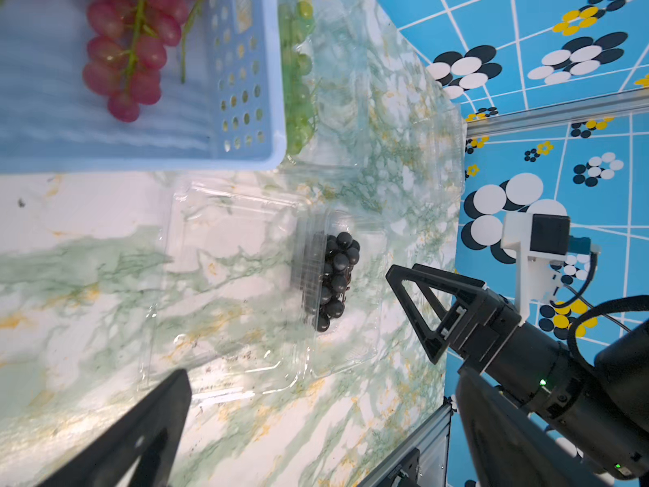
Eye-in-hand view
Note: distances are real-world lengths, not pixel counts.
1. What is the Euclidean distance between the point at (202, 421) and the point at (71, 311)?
Roughly 0.145 m
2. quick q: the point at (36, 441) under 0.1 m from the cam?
No
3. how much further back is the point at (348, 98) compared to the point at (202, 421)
Roughly 0.116 m
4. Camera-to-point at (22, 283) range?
Roughly 0.163 m
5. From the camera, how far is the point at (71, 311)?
Roughly 0.180 m
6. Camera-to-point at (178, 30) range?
Roughly 0.184 m
